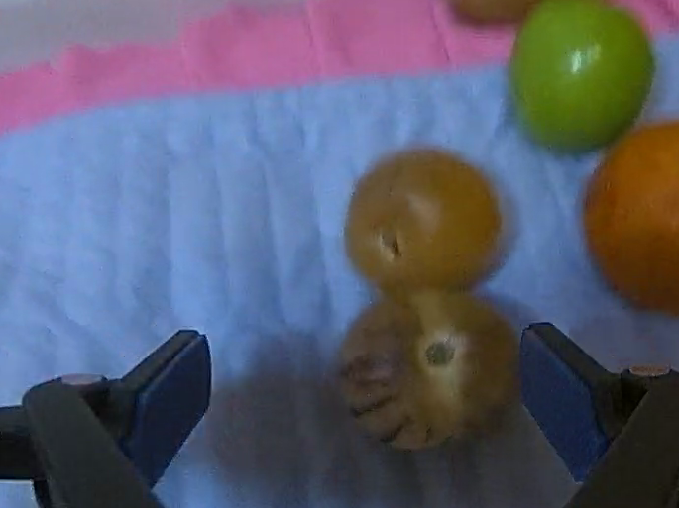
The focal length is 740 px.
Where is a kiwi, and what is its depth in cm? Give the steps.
Position in the image: (425, 366)
Opposite edges: (412, 294), (447, 440)
Size in the image = √((447 - 412)² + (440 - 294)²) = 150 px
Actual size ≈ 3.7 cm
Distance from the camera = focal length × actual size / size in the image = 740 × 3.7 / 150 = 18.3 cm
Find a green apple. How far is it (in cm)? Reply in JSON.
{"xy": [580, 57], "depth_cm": 22.2}
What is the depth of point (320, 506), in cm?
17.2
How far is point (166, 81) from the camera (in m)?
0.26
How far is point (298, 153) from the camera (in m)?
0.24
